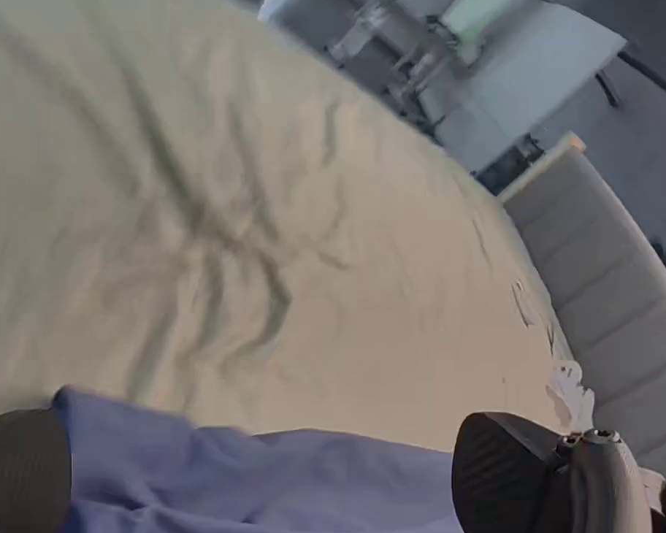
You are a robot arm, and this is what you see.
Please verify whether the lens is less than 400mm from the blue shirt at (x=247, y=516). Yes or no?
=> Yes.
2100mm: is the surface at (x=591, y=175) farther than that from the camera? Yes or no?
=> No.
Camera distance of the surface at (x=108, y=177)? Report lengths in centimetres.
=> The surface at (x=108, y=177) sits 30cm from the camera.
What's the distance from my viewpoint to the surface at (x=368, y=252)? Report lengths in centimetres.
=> The distance between the lens and the surface at (x=368, y=252) is 55cm.
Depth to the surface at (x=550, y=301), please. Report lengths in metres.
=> Along the camera's viewing axis, the surface at (x=550, y=301) is 1.15m out.
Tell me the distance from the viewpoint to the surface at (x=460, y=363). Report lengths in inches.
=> The z-distance from the camera to the surface at (x=460, y=363) is 23in.
